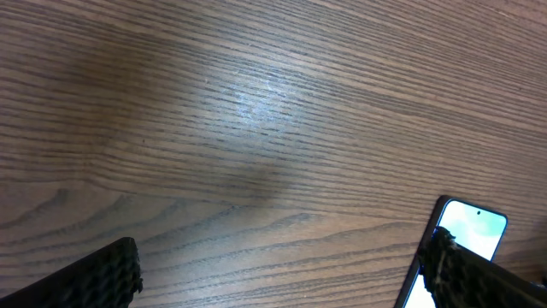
The phone: how far in front of the fingers, along the direction the hand points, in metres? Use a full sentence. The along-axis distance from the fingertips to the phone works out to 0.11 meters.
Estimate how far the phone sits to the left or right of the gripper tips. Answer in metres. Use a full sentence. Taken left-right from the claw, the phone is located 0.17 meters right.
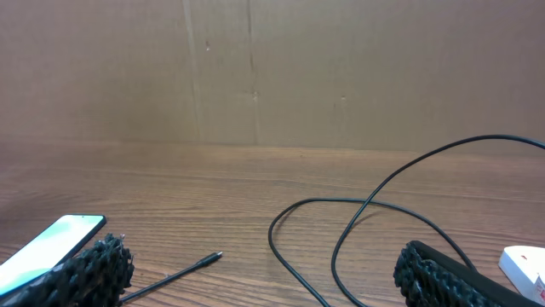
The phone: how far in front of the fingers, along the direction the hand points, in metres? Use a full sentence. The along-axis distance from the fingertips to the phone works out to 0.22 meters.
Estimate how far the phone sits to the left or right of the gripper tips. Answer in metres. Use a full sentence. Taken left-right from the claw, the phone is located 0.29 meters left.
